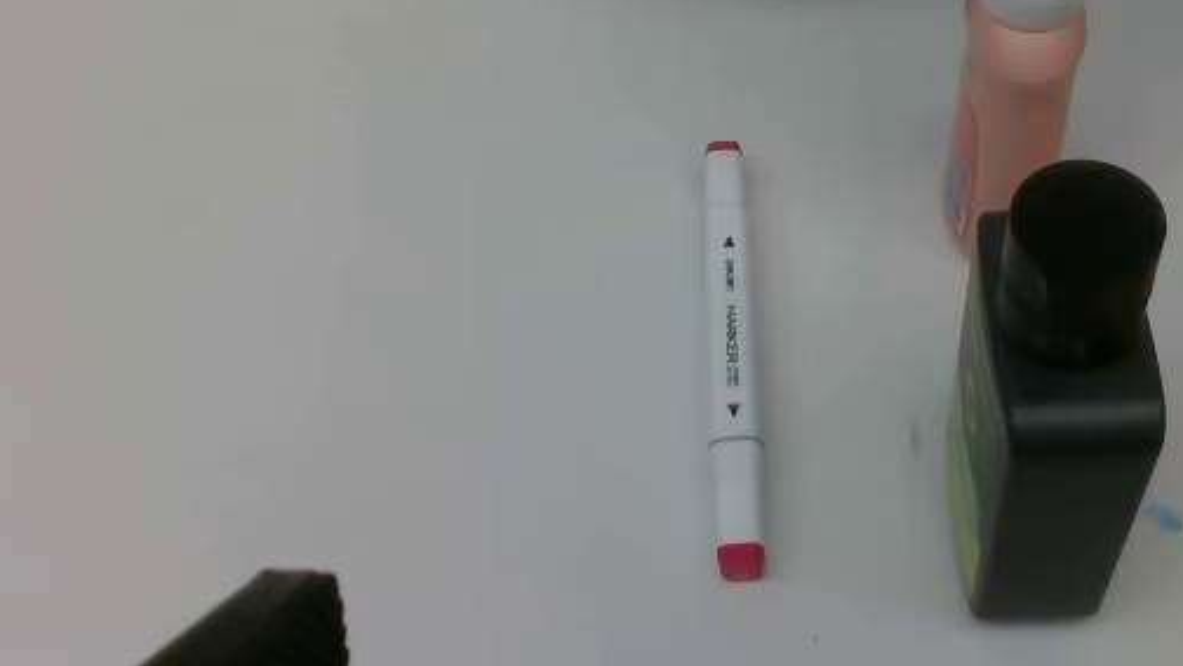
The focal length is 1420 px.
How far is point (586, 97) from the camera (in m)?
0.500
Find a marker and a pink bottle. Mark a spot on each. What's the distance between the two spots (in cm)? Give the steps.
Marker: at (730, 361), depth ≈ 41.5 cm
Pink bottle: at (1017, 78), depth ≈ 38.7 cm
Difference in the image plane ≈ 11.1 cm
Depth difference = 41.5 − 38.7 = 2.8 cm
Straight-line distance = √(difference in the image plane² + depth difference²) = √(11.1² + 2.8²) = 11.4 cm
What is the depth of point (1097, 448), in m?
0.302
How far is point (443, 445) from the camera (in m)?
0.417
